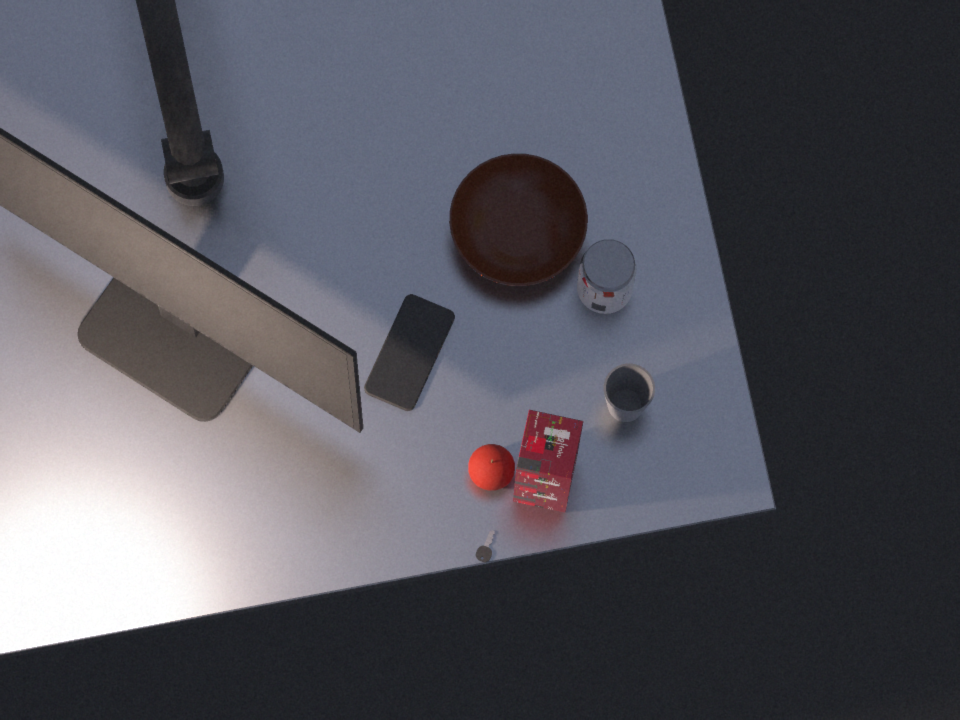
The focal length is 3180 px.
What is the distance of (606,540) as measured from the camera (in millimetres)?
4094

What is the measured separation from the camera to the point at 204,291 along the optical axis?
382.2 cm

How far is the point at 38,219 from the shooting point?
402.3 centimetres

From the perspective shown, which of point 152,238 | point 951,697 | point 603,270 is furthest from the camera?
point 951,697

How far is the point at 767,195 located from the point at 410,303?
39.23 inches

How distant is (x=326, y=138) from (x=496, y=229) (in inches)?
10.23

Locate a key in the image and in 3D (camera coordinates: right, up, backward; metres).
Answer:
(485, 549), at (0.007, -0.244, -4.084)

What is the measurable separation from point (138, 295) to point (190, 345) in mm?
97

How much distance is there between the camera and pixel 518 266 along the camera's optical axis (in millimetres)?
4183

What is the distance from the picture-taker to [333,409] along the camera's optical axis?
398.1 cm

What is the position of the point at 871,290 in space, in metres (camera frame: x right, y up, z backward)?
(0.609, 0.108, -4.941)

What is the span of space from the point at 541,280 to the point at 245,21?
1.802 ft

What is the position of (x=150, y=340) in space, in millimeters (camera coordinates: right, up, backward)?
(-430, 25, -4145)

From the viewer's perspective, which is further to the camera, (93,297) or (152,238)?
(93,297)

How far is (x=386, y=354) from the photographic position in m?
4.146

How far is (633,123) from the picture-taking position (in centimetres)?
424.4

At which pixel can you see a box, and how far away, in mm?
(547, 460), 3924 mm

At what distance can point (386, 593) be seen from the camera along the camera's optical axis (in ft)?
15.762

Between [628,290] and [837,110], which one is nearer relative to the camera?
[628,290]
